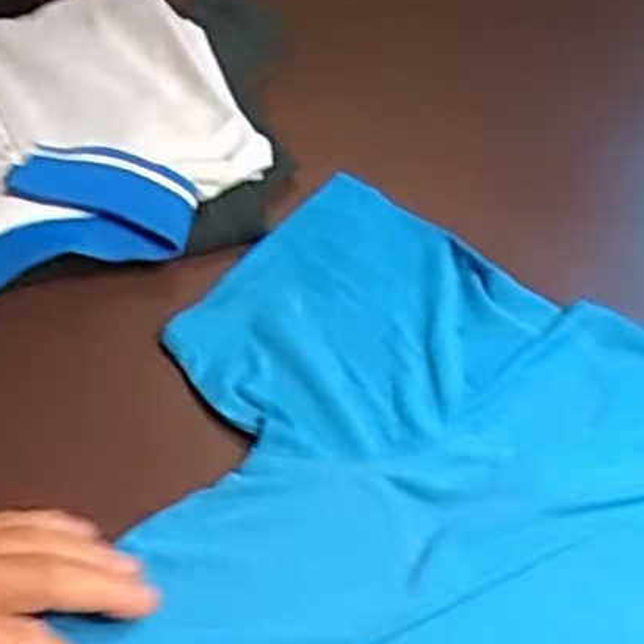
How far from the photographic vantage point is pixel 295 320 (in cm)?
56.6

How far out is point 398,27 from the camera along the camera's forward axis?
0.984 metres

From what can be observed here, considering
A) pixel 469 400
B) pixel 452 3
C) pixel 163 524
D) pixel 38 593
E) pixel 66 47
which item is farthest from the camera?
pixel 452 3

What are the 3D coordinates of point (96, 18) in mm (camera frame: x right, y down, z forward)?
(-159, -214, 686)

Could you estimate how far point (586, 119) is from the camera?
114.3cm

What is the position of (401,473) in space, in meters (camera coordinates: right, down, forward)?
(0.041, 0.079, 0.508)

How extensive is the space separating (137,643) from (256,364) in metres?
0.168

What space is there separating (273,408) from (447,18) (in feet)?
1.994

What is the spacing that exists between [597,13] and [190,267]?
0.629 meters

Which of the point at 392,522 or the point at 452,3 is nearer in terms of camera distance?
the point at 392,522

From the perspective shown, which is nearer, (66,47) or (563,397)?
(563,397)

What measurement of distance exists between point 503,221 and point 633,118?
190 millimetres

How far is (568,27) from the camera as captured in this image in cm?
104.7

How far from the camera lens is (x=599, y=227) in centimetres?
125.4

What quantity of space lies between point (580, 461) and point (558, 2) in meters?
0.634

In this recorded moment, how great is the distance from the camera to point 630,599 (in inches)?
18.66

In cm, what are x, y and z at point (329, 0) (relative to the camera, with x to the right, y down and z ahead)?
(0.6, -28.7, 89.1)

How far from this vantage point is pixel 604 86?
111.1 cm

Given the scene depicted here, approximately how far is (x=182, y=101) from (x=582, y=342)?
0.970ft

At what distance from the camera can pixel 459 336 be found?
58.9 cm

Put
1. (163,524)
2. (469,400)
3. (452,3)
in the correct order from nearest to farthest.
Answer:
(163,524), (469,400), (452,3)

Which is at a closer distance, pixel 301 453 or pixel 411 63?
pixel 301 453

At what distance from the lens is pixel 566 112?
3.728ft
